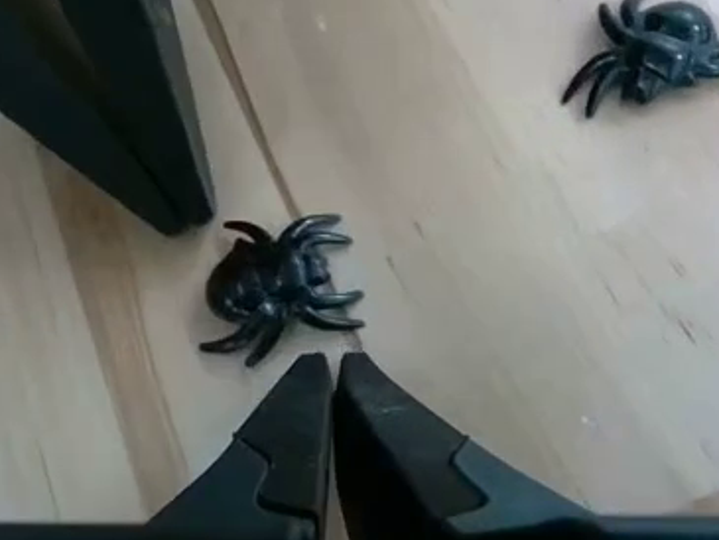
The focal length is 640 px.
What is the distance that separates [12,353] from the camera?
115 millimetres

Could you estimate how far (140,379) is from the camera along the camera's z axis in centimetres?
11.2

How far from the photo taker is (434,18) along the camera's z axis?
0.434 ft

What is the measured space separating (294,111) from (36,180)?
0.06m

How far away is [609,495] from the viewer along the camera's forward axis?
10.3 centimetres

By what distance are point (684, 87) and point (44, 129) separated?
0.11 metres

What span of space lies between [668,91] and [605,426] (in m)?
0.06

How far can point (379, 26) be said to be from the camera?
0.13 m

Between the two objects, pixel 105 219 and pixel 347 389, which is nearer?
pixel 347 389

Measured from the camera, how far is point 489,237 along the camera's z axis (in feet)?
0.39

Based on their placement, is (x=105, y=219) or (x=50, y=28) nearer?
(x=50, y=28)

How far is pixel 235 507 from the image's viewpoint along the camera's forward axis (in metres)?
0.06

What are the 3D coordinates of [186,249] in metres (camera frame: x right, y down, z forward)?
(-0.033, -0.004, 0.120)

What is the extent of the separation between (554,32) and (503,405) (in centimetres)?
7.2

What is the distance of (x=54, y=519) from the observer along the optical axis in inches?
4.15

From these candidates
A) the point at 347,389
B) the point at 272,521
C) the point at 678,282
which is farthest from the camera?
the point at 678,282

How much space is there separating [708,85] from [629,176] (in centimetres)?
2.3

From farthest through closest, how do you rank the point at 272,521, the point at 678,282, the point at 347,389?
1. the point at 678,282
2. the point at 347,389
3. the point at 272,521

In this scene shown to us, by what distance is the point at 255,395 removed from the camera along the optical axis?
0.363 feet

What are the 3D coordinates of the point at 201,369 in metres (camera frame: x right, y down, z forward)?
(-0.029, 0.018, 0.112)

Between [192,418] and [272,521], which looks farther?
[192,418]

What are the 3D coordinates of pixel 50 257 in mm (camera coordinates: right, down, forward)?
(-62, -3, 121)
